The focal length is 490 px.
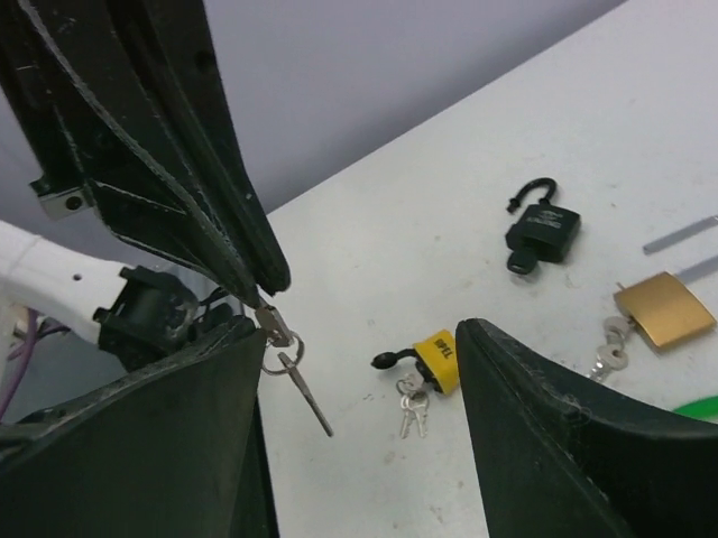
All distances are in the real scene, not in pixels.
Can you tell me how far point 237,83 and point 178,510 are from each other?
25.08 inches

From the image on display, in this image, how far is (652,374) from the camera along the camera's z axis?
0.35 metres

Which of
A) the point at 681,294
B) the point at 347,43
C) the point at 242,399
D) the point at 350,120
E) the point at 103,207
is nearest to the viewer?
the point at 242,399

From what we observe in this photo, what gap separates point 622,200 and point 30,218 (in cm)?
74.0

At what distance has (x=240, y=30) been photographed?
603 mm

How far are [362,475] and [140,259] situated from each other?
0.50 metres

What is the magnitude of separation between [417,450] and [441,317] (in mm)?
128

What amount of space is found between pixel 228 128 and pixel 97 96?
40 mm

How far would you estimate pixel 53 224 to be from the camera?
27.18 inches

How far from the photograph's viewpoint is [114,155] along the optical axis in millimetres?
177

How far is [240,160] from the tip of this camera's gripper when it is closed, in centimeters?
7.0

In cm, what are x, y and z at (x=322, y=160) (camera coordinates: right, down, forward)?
(-5.5, -16.5, 74.4)

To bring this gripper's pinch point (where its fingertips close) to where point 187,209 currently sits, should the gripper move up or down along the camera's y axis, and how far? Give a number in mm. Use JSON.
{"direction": "up", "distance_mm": 38}

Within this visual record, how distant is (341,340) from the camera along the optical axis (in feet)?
1.66

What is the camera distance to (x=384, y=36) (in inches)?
25.69

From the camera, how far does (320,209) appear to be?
676 millimetres

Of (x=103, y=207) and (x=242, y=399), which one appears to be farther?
(x=103, y=207)

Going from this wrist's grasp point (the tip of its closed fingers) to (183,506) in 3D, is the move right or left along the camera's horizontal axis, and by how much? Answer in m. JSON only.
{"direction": "left", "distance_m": 0.032}

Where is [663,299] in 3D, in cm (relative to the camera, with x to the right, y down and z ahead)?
(23.3, 2.4, 36.6)

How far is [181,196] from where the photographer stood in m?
0.16

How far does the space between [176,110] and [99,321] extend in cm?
32.9

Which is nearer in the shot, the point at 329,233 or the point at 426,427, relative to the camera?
the point at 426,427

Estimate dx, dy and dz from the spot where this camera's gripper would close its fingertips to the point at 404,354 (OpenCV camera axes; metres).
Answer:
(0.041, 0.059, 0.287)

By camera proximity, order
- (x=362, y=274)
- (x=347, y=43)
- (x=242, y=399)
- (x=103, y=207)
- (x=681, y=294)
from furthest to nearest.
(x=347, y=43) > (x=362, y=274) > (x=681, y=294) > (x=103, y=207) > (x=242, y=399)

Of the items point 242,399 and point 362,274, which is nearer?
point 242,399

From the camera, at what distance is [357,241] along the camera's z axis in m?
0.59

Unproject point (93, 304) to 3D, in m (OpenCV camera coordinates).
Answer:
(-0.231, 0.031, 0.426)
